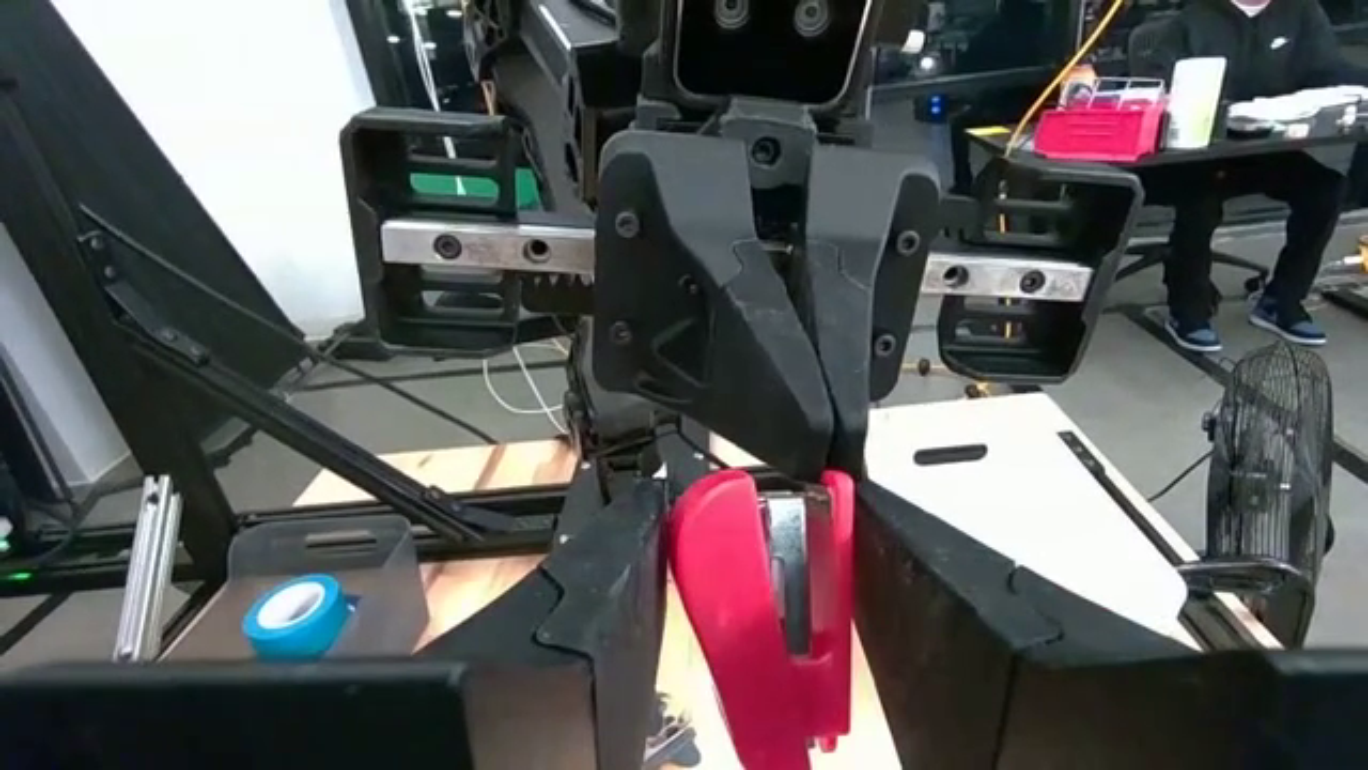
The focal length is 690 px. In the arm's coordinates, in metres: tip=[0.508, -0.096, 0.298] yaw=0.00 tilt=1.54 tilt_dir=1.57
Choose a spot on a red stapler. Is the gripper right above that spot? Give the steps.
Red stapler: at (759, 602)
Going straight down, the gripper lands at: (764, 500)
Error right in the image ≈ -0.002 m
Error up in the image ≈ -0.017 m
Image right, in the arm's axes = (cos(yaw), sin(yaw)) = (cos(0.00), sin(0.00)) = (1.000, 0.000)
Image up, in the arm's axes = (-sin(yaw), cos(yaw)) = (0.000, 1.000)
Move = error right * image right + error up * image up = -0.002 * (1.000, 0.000) + (-0.017) * (0.000, 1.000) = (-0.002, -0.017) m
Target = tip + move = (0.508, -0.096) + (-0.002, -0.017) = (0.506, -0.113) m
Distance to move = sqrt((-0.002)^2 + (-0.017)^2) = 0.017 m
Lined up (within 0.02 m)? 0.017 < 0.02, so yes
